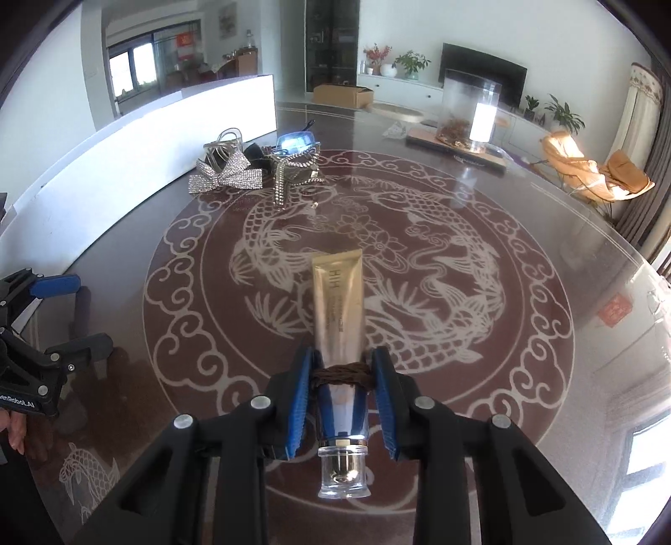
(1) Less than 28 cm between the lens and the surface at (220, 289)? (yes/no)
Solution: yes
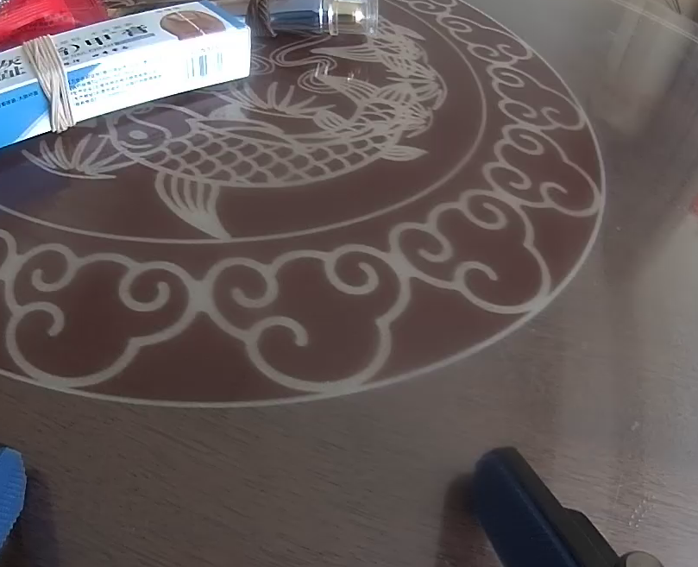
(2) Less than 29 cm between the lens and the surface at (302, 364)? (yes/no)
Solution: yes
